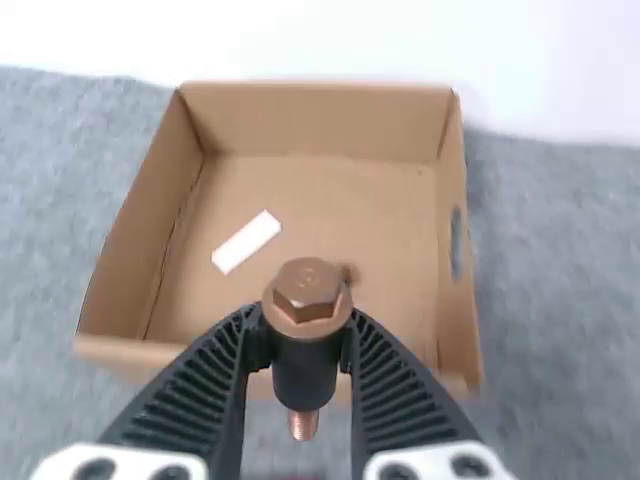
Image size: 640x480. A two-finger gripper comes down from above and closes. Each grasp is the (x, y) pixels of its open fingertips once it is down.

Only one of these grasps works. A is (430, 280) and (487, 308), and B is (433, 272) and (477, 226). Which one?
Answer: A

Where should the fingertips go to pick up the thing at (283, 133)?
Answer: [[420, 218], [487, 225]]

